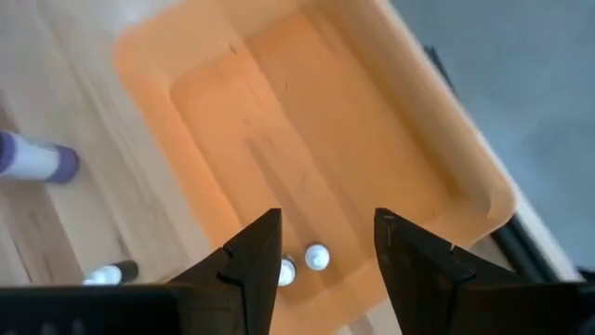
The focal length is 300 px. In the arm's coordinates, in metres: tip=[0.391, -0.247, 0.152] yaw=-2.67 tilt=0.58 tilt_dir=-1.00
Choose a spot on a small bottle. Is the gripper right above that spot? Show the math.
Small bottle: pixel (35, 159)
Where the gripper would land: (324, 228)
Gap right in the image ~ -0.223 m
Gap up in the image ~ 0.051 m
Image right, in the arm's axes = (cos(yaw), sin(yaw)) = (cos(-2.67), sin(-2.67)) = (-0.891, -0.454)
Image up, in the arm's axes = (-sin(yaw), cos(yaw)) = (0.454, -0.891)
Move = gap right * image right + gap up * image up = -0.223 * (-0.891, -0.454) + 0.051 * (0.454, -0.891) = (0.222, 0.056) m
Target = tip + move = (0.391, -0.247) + (0.222, 0.056) = (0.613, -0.191) m
Length of the move = sqrt(0.222**2 + 0.056**2) = 0.229 m
Lined up (within 0.02 m)? 0.229 >= 0.02, so no
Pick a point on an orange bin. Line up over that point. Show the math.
Orange bin: pixel (309, 122)
Where the gripper would land: (324, 228)
Gap right in the image ~ -0.013 m
Gap up in the image ~ 0.094 m
Image right, in the arm's axes = (cos(yaw), sin(yaw)) = (cos(-2.67), sin(-2.67)) = (-0.891, -0.454)
Image up, in the arm's axes = (-sin(yaw), cos(yaw)) = (0.454, -0.891)
Move = gap right * image right + gap up * image up = -0.013 * (-0.891, -0.454) + 0.094 * (0.454, -0.891) = (0.054, -0.078) m
Target = tip + move = (0.391, -0.247) + (0.054, -0.078) = (0.445, -0.325) m
Length of the move = sqrt(0.054**2 + (-0.078)**2) = 0.095 m
Lined up already (within 0.02 m)? 0.095 >= 0.02, so no
